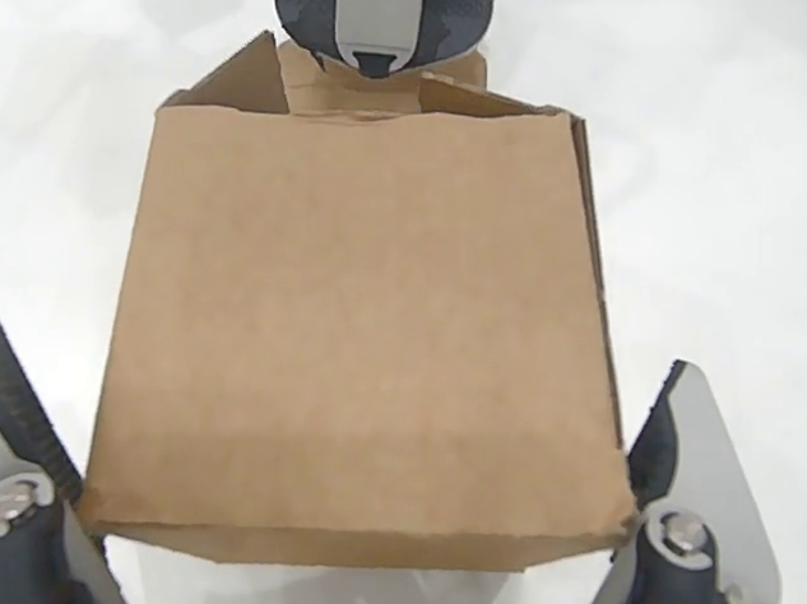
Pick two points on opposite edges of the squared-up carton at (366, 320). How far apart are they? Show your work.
Real span ≈ 8.2 cm
Edge pixels: (124, 276), (611, 366)
Apparent span = √((611 − 124)² + (366 − 276)²) = 495 px
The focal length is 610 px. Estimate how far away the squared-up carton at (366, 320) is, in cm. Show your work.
Depth = focal length × real span / apparent span = 610 × 8.2 / 495 = 10.1 cm
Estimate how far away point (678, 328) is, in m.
0.185
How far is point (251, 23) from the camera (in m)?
0.241
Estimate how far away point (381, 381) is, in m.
0.096
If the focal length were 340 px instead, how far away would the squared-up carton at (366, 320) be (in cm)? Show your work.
Depth = focal length × real span / apparent span = 340 × 8.2 / 495 = 5.6 cm
